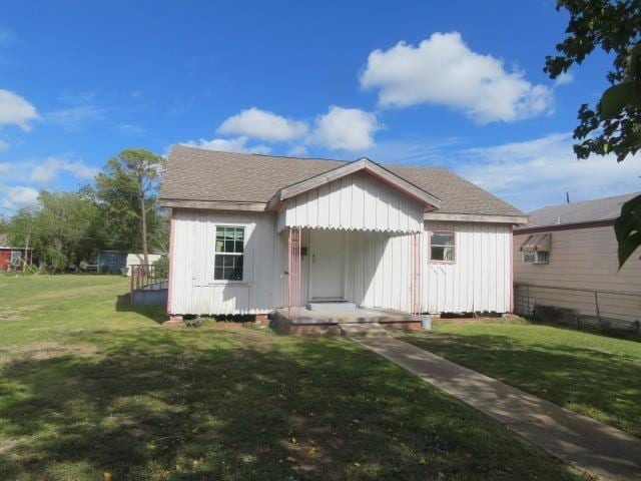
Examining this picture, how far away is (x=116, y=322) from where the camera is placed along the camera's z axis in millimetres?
11367

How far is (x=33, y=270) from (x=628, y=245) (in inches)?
1939

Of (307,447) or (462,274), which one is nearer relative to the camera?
(307,447)

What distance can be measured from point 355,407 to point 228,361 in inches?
112

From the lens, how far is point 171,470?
137 inches

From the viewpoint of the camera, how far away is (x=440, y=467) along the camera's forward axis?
3564mm

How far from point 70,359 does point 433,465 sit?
596 centimetres

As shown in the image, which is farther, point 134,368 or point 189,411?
point 134,368

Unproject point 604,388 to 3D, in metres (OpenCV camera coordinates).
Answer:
(3.81, 1.98, 5.98)

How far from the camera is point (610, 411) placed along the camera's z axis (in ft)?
16.5

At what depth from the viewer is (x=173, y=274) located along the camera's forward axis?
1098 centimetres

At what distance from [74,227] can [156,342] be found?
46207mm

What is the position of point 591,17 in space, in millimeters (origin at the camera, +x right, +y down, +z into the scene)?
(2796, -2300, 4602)

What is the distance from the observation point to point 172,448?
3861mm

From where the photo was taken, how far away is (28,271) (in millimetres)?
40938

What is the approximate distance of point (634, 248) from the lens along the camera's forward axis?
106cm

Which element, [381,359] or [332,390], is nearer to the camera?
[332,390]

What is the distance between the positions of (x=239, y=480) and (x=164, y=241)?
5883 cm

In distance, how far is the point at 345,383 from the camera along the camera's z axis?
19.4 ft

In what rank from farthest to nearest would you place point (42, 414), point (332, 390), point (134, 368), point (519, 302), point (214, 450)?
point (519, 302) → point (134, 368) → point (332, 390) → point (42, 414) → point (214, 450)

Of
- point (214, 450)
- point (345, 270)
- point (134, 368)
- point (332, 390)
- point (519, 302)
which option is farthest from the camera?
point (519, 302)

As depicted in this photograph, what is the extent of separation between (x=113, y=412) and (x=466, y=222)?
10.8 metres

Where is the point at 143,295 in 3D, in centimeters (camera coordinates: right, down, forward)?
(-620, 192, 1565)
